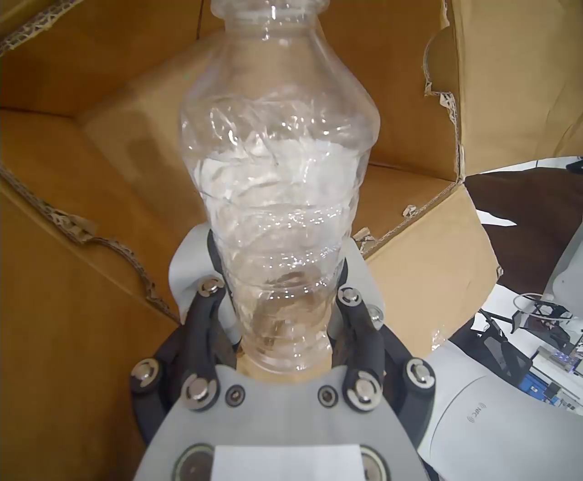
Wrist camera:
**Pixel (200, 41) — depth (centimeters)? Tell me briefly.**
The depth of pixel (200, 41) is 21.5 centimeters.

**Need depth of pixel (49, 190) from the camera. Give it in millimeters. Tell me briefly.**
From the viewpoint of this photo, pixel (49, 190) is 117 millimeters away.

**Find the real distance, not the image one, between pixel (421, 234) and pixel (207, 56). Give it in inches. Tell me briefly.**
Measured point to point, pixel (421, 234) and pixel (207, 56) are 11.4 inches apart.

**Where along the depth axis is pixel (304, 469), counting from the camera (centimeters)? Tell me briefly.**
The estimated depth of pixel (304, 469) from the camera is 4.5 centimeters.

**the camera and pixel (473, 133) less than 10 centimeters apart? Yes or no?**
no

